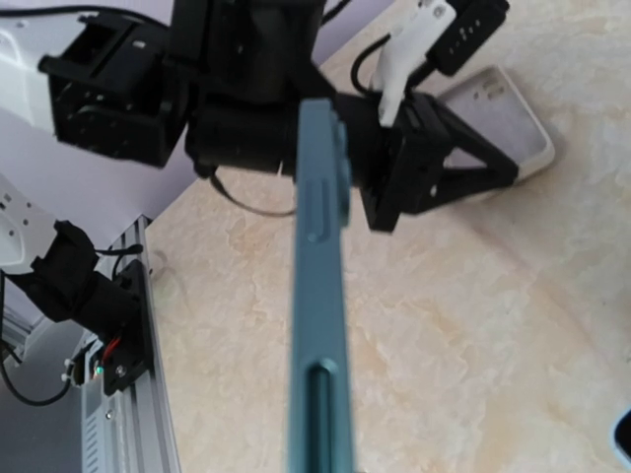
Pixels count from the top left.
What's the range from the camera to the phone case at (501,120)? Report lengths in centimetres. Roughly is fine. 39
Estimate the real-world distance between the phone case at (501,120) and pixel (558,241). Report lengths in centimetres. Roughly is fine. 14
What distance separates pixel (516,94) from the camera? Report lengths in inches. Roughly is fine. 16
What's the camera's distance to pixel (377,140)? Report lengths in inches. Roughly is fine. 11
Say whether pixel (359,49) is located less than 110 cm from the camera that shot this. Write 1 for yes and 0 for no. 1
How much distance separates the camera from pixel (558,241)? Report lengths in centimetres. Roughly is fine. 30
